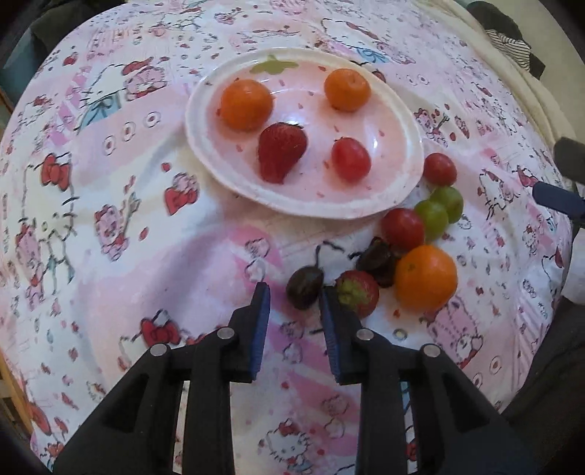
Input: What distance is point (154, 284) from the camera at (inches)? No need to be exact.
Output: 4 in
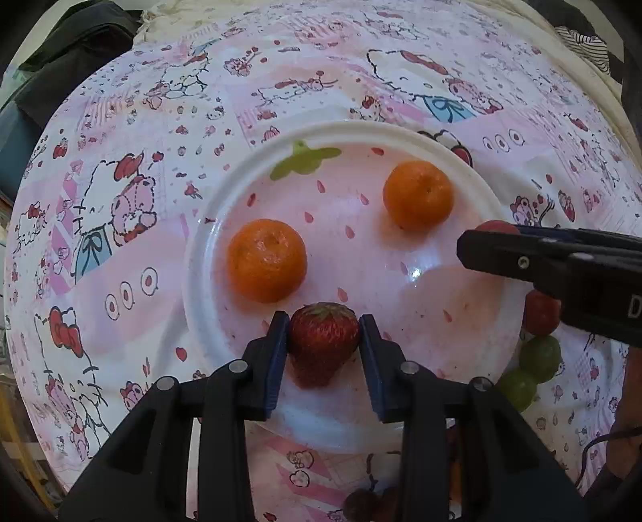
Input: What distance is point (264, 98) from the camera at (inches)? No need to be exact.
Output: 7 in
